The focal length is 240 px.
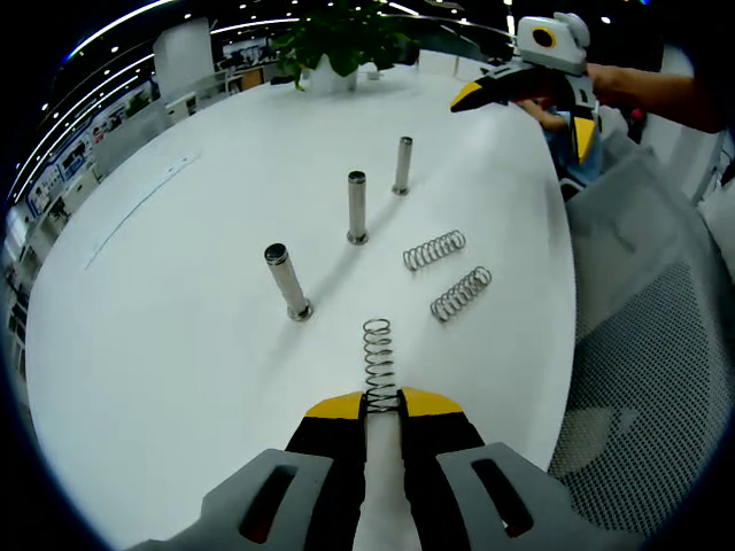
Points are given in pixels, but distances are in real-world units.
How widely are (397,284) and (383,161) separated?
0.588 ft

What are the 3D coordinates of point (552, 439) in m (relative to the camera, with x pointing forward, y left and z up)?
(0.106, -0.120, -0.108)

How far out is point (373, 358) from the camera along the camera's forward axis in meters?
0.141

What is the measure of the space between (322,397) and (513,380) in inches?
4.81

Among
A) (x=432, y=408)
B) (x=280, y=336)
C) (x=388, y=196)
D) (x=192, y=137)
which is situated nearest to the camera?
(x=432, y=408)

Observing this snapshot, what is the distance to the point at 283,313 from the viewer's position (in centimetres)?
15.4

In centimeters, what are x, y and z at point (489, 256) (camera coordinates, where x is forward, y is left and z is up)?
(19.2, -9.6, 2.0)

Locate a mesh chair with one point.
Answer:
[643, 346]

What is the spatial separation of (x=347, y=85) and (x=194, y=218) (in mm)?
563

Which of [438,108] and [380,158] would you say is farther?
[438,108]

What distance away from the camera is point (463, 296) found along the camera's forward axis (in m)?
0.168

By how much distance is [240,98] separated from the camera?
617 mm

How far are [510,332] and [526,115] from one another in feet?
3.021

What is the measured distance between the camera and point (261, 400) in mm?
121

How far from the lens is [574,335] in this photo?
0.150 meters

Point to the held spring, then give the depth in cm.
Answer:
[377,362], 14.0 cm

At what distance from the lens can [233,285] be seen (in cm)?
16.4

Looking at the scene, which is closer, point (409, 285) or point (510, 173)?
point (409, 285)

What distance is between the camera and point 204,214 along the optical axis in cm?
21.2
